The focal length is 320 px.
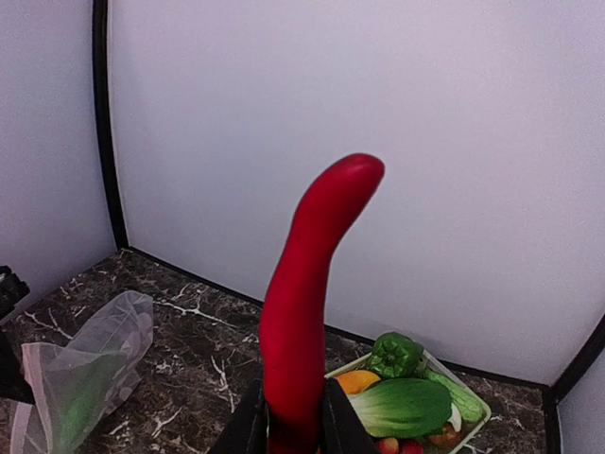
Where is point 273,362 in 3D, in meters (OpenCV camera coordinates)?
(-0.005, 0.034, 0.076)

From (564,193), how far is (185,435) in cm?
68.9

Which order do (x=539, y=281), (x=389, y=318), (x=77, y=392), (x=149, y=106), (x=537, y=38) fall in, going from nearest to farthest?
(x=77, y=392)
(x=537, y=38)
(x=539, y=281)
(x=389, y=318)
(x=149, y=106)

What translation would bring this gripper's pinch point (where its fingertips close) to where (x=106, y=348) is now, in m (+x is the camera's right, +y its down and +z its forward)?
(-0.230, 0.096, 0.239)

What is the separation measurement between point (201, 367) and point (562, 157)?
0.689 meters

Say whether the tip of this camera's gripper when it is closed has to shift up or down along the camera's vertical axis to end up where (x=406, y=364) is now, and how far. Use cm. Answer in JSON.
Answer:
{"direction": "down", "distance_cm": 14.6}

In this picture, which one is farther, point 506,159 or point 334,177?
point 506,159

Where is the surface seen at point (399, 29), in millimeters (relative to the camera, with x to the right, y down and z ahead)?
(157, -293, 401)

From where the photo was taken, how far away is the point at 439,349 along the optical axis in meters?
0.576

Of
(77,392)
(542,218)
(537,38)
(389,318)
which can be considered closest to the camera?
(77,392)

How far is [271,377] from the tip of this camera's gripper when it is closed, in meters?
0.022

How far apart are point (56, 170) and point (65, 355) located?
23.54 inches

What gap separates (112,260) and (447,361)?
2.814 ft

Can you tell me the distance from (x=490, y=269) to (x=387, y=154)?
0.862ft

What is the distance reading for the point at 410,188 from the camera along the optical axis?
492 millimetres

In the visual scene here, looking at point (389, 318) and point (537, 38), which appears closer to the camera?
point (537, 38)

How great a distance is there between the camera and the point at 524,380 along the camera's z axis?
1.674 ft

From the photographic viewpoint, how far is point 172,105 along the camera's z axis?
2.064 feet

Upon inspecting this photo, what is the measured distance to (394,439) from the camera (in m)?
0.339

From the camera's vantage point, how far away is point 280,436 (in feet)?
0.263

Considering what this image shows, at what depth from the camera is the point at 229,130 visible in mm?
593

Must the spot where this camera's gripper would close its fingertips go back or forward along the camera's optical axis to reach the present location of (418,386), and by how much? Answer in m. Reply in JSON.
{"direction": "forward", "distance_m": 0.288}

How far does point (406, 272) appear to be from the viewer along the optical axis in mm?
550

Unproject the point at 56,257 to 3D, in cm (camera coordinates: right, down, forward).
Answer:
(-62.4, 7.9, 69.2)

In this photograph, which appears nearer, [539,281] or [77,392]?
[77,392]

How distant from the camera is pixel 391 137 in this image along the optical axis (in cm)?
47.4

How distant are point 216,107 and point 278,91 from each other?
13.7 centimetres
